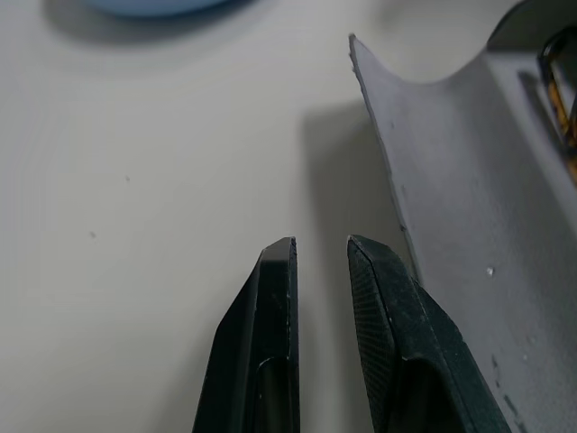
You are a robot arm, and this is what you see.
For this image, determine the depth of pixel x=434, y=259. ~11.0 centimetres.
What's the as-the-crow-flies distance from pixel x=464, y=292 to pixel x=270, y=276? ~6.5 centimetres.
is pixel x=470, y=226 more distant from the lens than pixel x=288, y=126
Return a boolean. False
Pixel x=434, y=259 to pixel x=283, y=138, how far? ~8.7 centimetres.
What's the camera depth reading for pixel x=464, y=292? ~10.7 centimetres.
distance from camera to pixel x=501, y=323? ~10.3 centimetres.
Nearer to camera: pixel x=283, y=138, or pixel x=270, y=276? Pixel x=270, y=276.
For the log: distance between pixel x=470, y=226 and pixel x=288, y=126? ~9.0 centimetres.
